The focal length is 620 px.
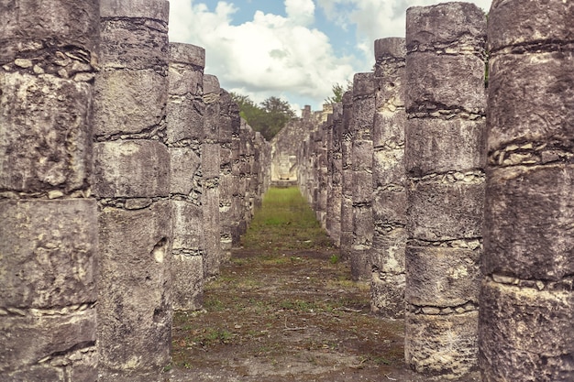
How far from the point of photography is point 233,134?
1617 cm

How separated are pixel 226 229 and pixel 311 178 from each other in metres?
15.3

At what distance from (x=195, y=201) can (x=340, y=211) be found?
6.86m

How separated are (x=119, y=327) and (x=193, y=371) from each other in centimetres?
92

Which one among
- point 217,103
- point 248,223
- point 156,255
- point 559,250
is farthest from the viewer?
point 248,223

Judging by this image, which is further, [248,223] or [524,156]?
[248,223]

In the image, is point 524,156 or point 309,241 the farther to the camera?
point 309,241

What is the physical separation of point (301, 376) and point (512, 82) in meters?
3.79

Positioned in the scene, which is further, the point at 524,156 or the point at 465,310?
the point at 465,310

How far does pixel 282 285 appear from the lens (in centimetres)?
1162

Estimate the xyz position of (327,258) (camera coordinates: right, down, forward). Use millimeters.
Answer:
(967, 1608, 14766)

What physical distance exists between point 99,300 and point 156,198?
1.19m

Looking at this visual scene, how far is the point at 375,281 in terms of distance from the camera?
364 inches

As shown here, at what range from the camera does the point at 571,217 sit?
411 centimetres

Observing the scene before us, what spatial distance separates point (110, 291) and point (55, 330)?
2.15 metres

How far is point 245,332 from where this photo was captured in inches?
324

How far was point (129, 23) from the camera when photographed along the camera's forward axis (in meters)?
6.67

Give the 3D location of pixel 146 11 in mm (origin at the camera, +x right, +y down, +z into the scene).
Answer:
(-1518, -1938, 6719)

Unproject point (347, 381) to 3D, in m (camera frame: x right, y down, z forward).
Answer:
(0.62, 1.95, 6.39)

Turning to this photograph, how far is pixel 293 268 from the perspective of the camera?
13477 mm

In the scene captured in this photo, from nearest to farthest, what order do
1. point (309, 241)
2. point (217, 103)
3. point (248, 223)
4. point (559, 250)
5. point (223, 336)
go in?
point (559, 250) → point (223, 336) → point (217, 103) → point (309, 241) → point (248, 223)

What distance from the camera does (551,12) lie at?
4.15 m

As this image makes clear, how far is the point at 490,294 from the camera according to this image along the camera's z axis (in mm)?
4379
